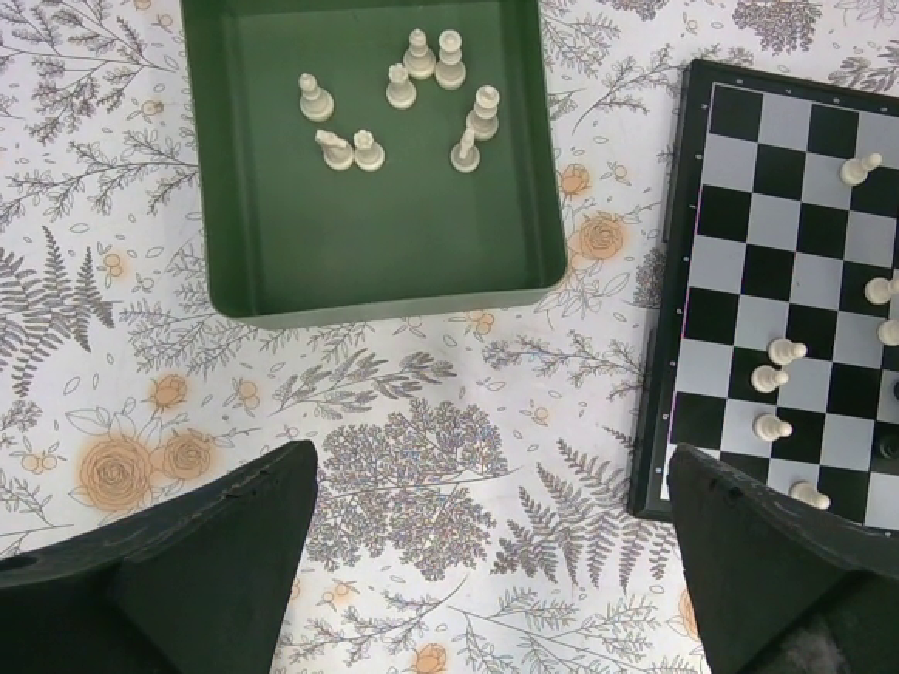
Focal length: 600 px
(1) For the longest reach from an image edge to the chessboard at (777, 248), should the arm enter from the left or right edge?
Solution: left
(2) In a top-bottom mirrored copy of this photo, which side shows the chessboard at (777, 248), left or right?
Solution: right
